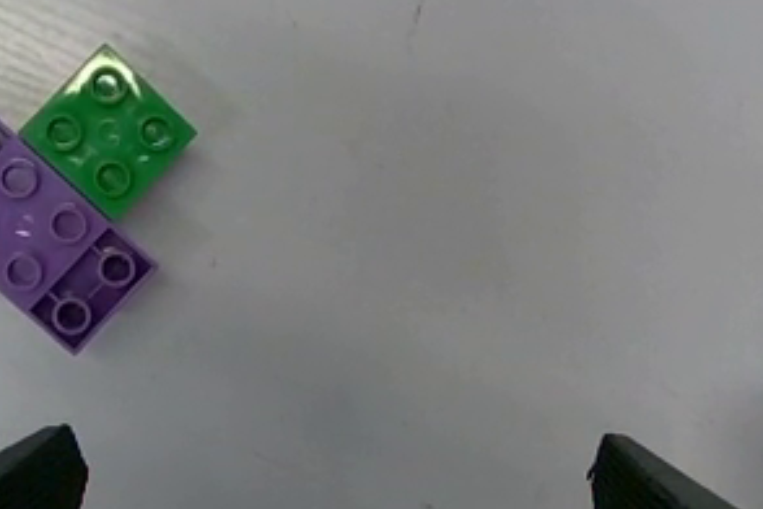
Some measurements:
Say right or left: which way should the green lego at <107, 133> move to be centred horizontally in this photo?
Right.
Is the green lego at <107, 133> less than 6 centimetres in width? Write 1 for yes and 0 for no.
1
